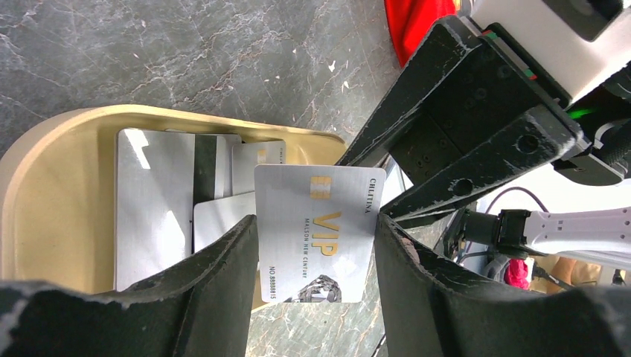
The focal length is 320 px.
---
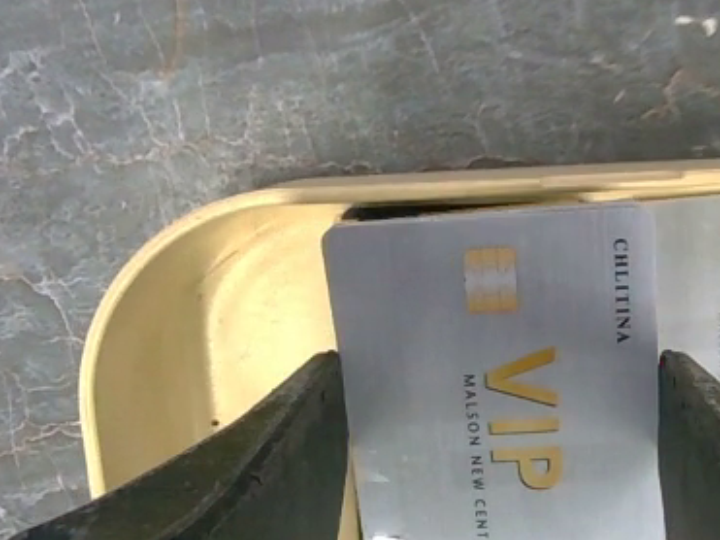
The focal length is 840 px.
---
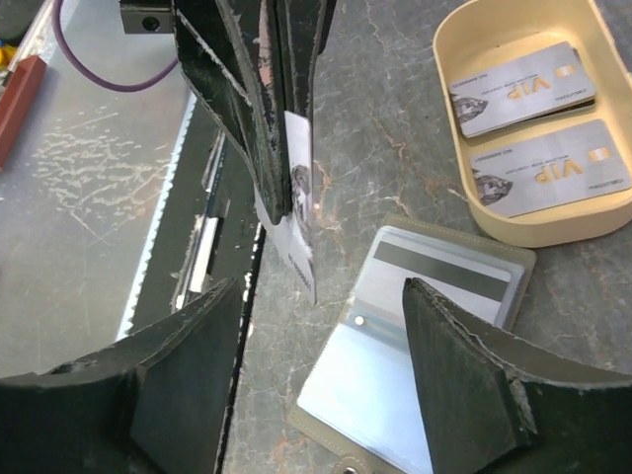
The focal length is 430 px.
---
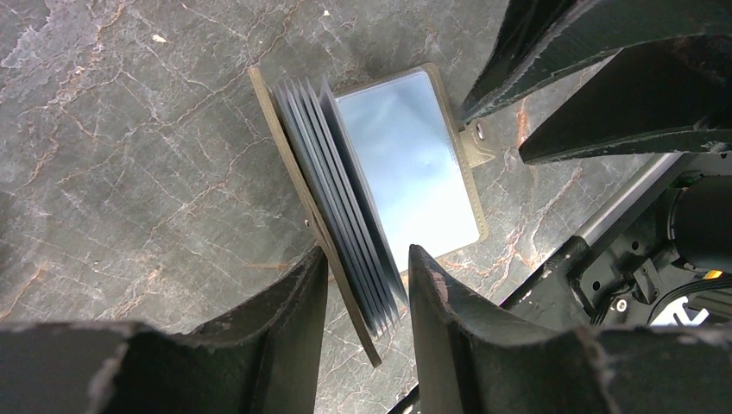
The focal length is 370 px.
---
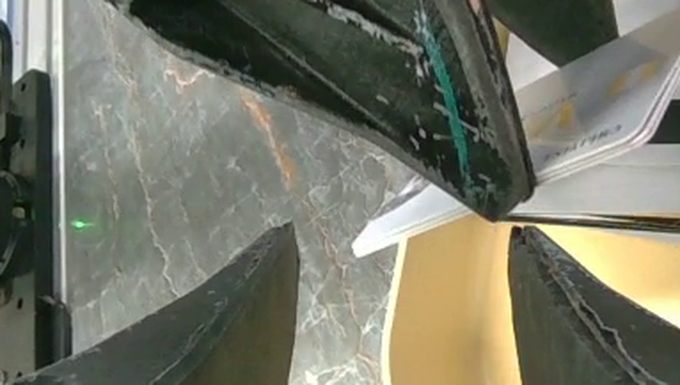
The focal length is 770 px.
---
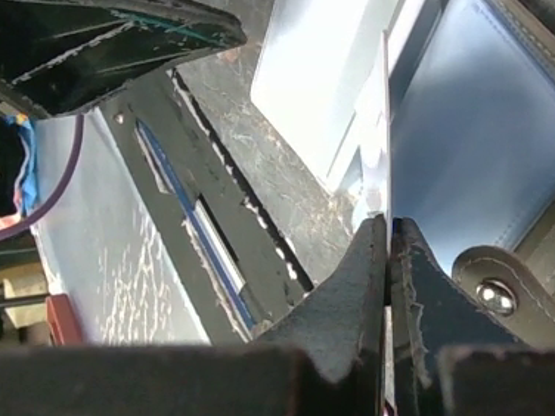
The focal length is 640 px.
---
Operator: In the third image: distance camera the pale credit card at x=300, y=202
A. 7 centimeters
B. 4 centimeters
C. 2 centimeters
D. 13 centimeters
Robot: D. 13 centimeters
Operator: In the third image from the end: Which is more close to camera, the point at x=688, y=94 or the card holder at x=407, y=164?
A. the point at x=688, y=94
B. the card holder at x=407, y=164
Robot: A. the point at x=688, y=94
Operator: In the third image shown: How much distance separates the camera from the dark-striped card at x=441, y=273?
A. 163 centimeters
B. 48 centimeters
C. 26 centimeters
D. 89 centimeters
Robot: C. 26 centimeters
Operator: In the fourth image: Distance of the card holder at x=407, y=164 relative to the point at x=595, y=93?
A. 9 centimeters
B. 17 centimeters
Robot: A. 9 centimeters
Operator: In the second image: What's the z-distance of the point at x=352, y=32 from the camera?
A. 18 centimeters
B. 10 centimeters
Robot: A. 18 centimeters
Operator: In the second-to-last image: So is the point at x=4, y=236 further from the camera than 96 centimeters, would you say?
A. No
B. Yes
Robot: A. No
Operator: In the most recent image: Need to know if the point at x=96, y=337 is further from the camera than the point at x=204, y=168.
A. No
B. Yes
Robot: B. Yes
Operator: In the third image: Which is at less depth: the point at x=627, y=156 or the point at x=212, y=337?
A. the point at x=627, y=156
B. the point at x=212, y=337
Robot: B. the point at x=212, y=337
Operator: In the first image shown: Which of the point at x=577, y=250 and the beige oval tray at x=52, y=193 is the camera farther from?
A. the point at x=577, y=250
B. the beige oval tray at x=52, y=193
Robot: A. the point at x=577, y=250
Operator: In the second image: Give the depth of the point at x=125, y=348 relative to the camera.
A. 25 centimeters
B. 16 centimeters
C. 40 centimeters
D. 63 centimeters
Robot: B. 16 centimeters
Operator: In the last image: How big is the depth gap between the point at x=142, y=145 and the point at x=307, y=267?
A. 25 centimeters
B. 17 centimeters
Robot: B. 17 centimeters
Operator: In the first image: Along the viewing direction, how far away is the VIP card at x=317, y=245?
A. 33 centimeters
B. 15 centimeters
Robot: B. 15 centimeters
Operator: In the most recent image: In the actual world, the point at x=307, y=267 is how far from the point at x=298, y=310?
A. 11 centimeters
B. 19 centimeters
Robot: B. 19 centimeters
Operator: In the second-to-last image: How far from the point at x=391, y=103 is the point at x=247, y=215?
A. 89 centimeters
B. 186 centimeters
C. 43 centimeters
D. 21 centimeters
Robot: D. 21 centimeters
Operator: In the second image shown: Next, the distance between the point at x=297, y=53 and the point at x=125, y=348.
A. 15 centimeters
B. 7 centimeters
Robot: B. 7 centimeters
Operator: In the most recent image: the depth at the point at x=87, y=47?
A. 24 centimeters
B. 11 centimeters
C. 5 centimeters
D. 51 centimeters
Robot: A. 24 centimeters
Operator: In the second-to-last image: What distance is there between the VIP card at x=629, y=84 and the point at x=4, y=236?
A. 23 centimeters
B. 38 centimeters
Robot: B. 38 centimeters
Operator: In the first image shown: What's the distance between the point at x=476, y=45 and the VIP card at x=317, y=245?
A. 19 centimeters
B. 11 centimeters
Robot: B. 11 centimeters
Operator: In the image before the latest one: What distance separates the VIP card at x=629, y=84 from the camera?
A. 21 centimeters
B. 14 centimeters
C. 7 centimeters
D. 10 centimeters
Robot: B. 14 centimeters
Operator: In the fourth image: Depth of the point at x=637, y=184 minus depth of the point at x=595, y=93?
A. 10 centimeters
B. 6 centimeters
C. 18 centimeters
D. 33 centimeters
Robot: A. 10 centimeters
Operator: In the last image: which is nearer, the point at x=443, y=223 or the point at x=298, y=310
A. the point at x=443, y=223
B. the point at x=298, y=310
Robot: B. the point at x=298, y=310
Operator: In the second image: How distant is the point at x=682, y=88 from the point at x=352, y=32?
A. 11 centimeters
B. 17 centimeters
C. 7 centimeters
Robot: C. 7 centimeters
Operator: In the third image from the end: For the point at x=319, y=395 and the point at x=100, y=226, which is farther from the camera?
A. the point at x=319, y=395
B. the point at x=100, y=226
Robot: A. the point at x=319, y=395
